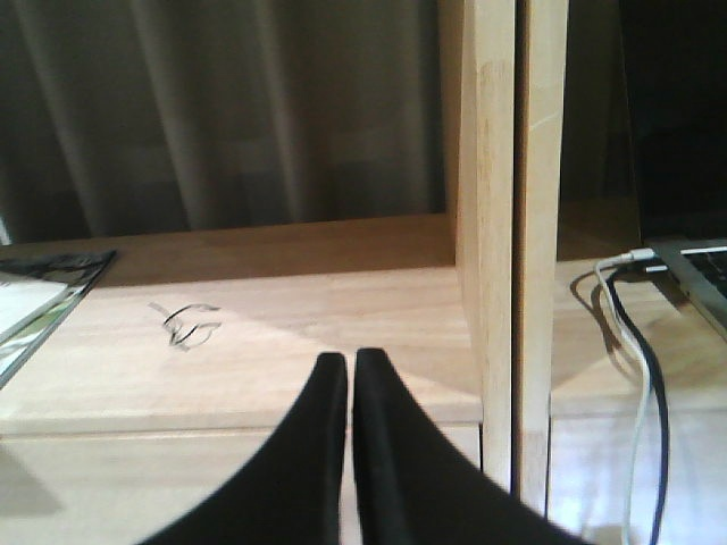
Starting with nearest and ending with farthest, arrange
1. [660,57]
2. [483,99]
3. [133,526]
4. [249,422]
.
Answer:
[483,99] < [249,422] < [133,526] < [660,57]

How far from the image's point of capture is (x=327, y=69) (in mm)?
642

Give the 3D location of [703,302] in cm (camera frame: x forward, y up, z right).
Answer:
(39.6, -3.7, 24.7)

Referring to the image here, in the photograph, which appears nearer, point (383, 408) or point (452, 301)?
point (383, 408)

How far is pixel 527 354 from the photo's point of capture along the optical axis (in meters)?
0.34

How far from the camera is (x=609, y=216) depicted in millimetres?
568

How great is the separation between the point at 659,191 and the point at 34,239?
0.72 meters

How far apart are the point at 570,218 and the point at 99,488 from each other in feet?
1.58

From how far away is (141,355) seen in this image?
437 mm

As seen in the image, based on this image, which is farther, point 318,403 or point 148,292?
point 148,292

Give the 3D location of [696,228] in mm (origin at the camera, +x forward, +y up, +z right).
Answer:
(482, 18, 295)

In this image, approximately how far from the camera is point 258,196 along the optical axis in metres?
0.71

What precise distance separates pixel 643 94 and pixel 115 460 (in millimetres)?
506

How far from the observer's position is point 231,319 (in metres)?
0.47

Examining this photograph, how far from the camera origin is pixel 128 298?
52.6 cm

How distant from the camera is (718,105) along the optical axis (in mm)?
475

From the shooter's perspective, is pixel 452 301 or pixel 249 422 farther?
pixel 452 301

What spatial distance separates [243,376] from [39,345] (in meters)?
0.19

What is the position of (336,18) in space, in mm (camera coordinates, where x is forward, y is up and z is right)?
(619, 254, -14)

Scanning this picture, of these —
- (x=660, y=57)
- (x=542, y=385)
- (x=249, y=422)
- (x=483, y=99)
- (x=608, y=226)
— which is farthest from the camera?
(x=608, y=226)

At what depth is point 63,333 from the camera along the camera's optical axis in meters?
0.48

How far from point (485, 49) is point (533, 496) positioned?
0.29 m

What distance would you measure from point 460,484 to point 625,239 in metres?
0.51
